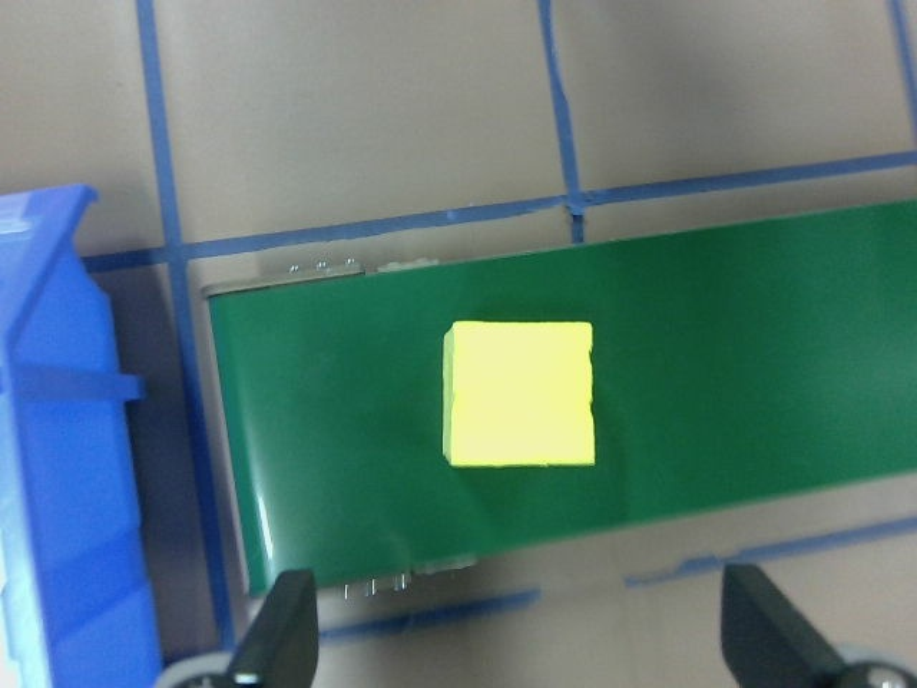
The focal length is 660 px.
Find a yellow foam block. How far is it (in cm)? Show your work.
Location: (517, 379)
Opposite edges: (444, 394), (591, 394)
Size in the image = 591 - 444 = 147 px
Physical size ≈ 7.0 cm
Distance = focal length × physical size / size in the image = 660 × 7.0 / 147 = 31.4 cm
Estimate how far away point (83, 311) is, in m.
0.339
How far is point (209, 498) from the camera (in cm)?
38.5
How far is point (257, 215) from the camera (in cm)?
39.7
